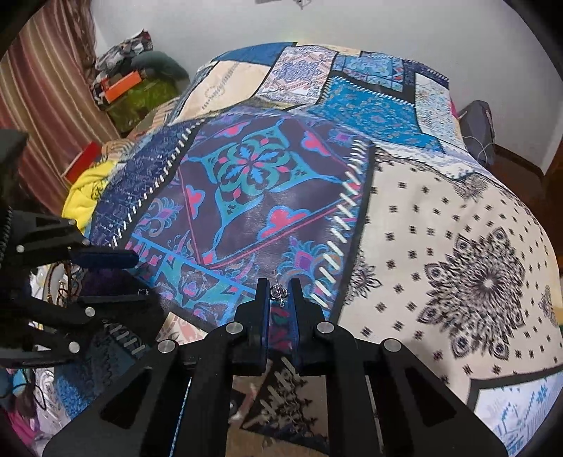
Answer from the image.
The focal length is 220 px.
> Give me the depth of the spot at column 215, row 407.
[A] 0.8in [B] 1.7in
B
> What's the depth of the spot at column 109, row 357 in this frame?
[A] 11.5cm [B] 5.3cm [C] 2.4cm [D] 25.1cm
A
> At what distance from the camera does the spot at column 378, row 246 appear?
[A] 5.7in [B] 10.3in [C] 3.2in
A
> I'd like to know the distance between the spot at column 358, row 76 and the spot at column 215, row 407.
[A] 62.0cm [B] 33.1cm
A
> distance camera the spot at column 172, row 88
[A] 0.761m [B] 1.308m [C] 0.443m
B
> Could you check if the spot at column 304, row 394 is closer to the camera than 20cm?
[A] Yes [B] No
A
